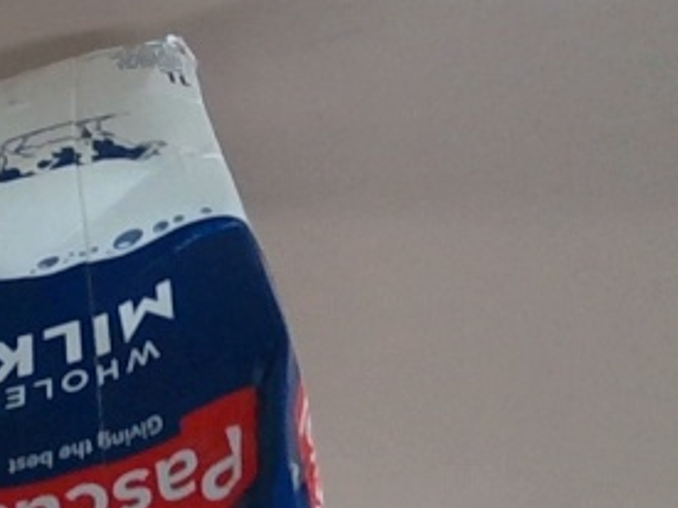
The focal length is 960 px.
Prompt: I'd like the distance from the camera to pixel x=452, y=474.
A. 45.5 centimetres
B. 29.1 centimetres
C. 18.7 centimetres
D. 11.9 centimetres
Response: A.

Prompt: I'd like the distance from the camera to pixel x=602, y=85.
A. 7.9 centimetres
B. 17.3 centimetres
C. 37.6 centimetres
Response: C.

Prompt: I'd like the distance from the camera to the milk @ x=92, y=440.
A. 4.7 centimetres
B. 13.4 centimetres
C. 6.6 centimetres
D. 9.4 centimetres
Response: B.

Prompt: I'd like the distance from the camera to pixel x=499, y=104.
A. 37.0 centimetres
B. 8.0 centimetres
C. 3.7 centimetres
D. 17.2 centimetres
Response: A.

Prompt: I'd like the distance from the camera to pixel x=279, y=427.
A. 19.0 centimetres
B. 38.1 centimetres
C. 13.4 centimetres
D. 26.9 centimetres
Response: C.

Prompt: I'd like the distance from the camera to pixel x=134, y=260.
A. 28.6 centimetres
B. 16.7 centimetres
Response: B.

